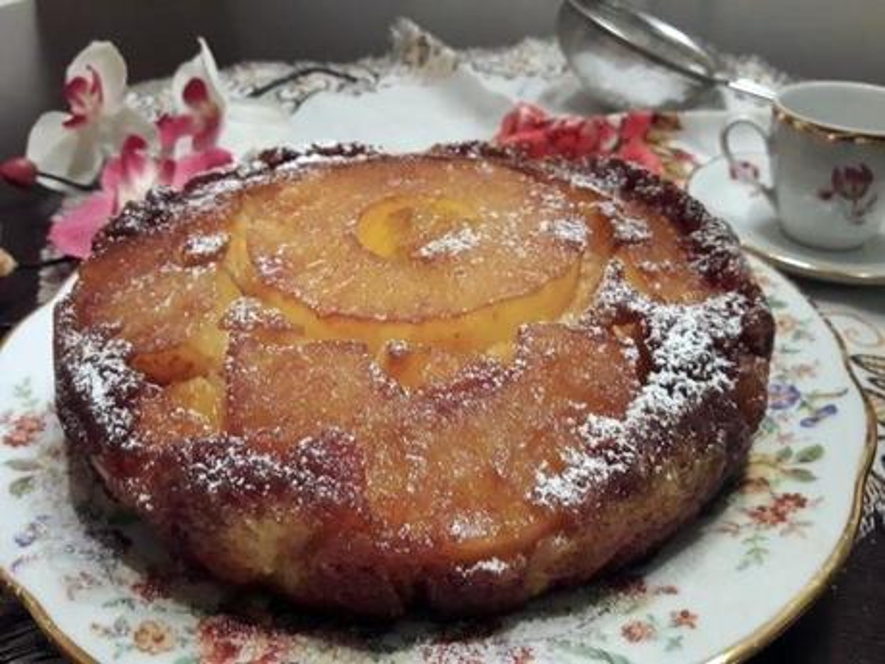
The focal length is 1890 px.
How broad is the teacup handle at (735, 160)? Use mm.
It measures about 21 mm.
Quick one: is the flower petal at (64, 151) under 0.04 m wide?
yes
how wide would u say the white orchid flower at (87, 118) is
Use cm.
Around 6.4 cm across.
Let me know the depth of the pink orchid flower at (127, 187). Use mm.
Around 775 mm.
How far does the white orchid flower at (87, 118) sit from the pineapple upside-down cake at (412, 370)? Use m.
Roughly 0.300 m.
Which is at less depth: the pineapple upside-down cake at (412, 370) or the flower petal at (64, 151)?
It looks like the pineapple upside-down cake is nearer.
